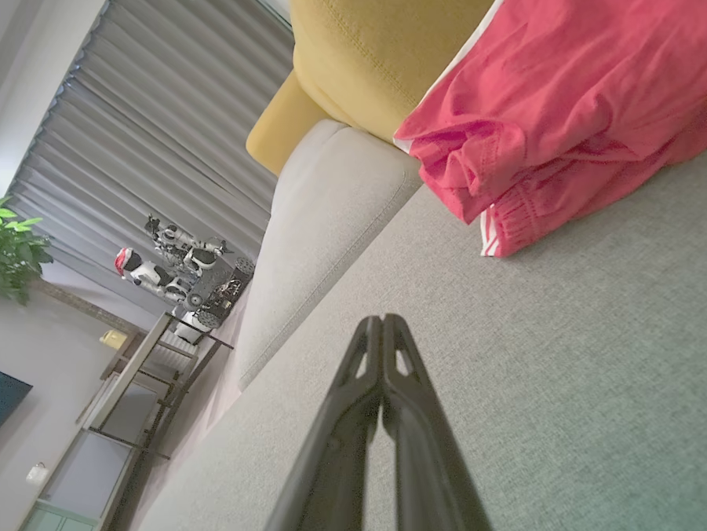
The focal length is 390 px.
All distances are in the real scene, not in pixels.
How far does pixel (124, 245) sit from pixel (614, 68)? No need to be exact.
4.3 m.
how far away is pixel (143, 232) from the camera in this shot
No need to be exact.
3.8 m.
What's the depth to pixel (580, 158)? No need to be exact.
0.2 m.
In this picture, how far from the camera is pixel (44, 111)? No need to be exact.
3.2 m.
